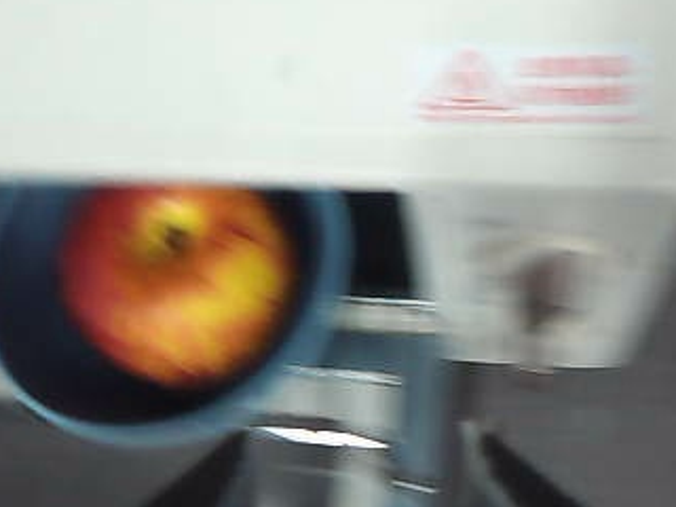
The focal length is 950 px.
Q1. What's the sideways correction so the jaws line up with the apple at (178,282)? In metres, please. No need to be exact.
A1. Left: 0.06 m

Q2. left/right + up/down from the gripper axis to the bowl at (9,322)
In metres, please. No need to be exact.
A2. Left: 0.11 m, down: 0.05 m

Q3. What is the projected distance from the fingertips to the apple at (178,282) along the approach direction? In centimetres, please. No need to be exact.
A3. 15 cm

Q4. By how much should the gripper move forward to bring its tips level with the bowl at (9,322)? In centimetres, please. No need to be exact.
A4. 16 cm

